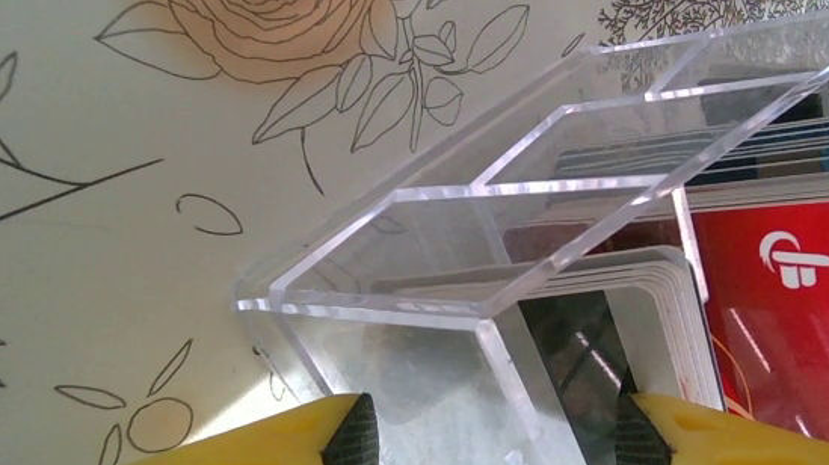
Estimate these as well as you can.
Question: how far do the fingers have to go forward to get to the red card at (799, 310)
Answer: 7 millimeters

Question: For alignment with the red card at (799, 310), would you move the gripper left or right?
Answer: Right

